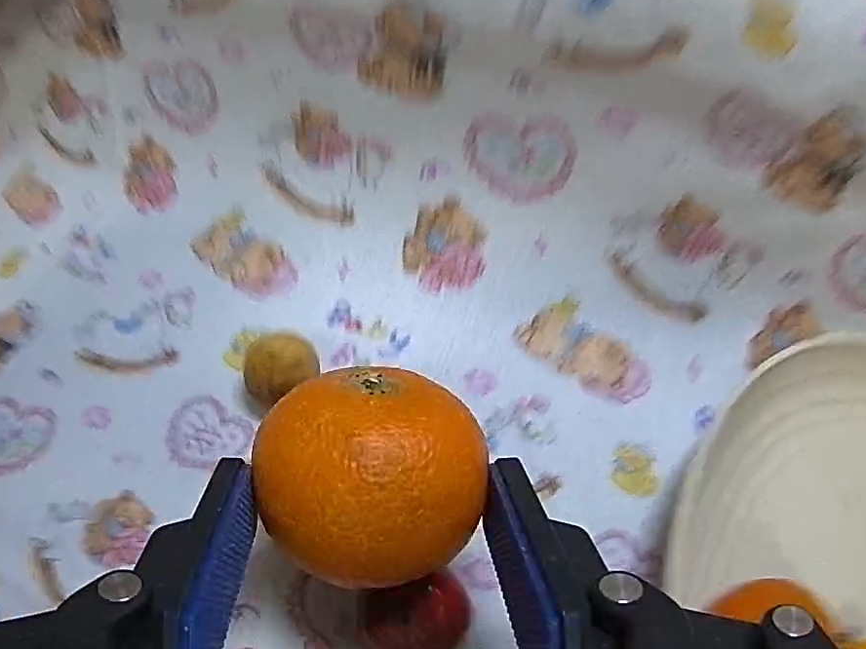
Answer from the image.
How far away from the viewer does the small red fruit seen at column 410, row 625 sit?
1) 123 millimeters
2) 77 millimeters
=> 1
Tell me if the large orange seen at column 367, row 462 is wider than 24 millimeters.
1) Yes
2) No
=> 1
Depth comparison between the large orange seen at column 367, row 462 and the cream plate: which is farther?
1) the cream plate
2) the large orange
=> 1
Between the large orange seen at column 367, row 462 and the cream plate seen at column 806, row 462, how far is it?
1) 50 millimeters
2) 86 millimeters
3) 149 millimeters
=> 3
